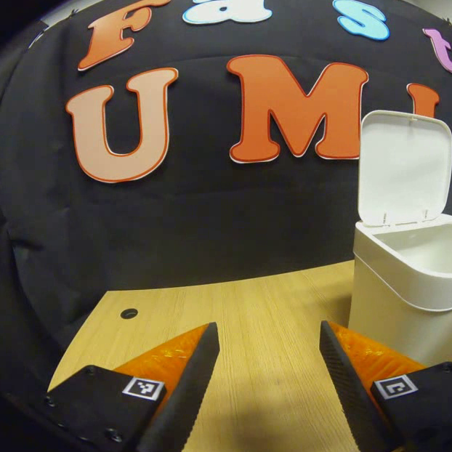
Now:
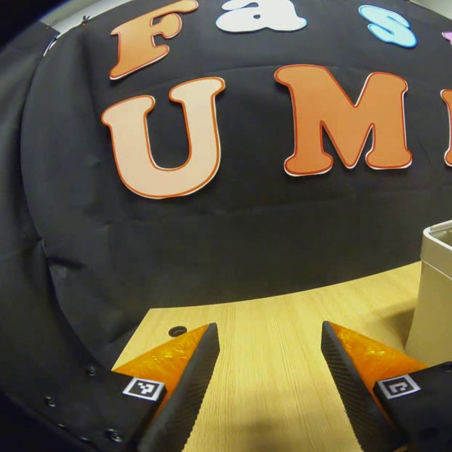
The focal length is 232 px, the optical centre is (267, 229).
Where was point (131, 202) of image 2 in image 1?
[88, 186]
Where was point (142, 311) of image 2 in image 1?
[98, 293]
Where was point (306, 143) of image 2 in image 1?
[252, 131]
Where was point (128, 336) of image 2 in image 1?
[84, 317]
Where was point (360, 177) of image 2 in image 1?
[309, 166]
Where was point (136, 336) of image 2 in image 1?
[91, 318]
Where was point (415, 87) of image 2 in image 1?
[377, 79]
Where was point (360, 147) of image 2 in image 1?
[310, 136]
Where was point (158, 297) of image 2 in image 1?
[112, 279]
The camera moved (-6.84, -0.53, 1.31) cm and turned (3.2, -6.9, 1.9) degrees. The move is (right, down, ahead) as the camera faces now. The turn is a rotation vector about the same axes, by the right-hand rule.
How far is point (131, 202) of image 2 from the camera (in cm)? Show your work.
In image 1: (88, 186)
Lens distortion: too large to triangulate
Depth by eye: about 50.4 cm
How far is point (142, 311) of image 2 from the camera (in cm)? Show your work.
In image 1: (98, 293)
Lens distortion: too large to triangulate
Depth by eye: about 61.0 cm
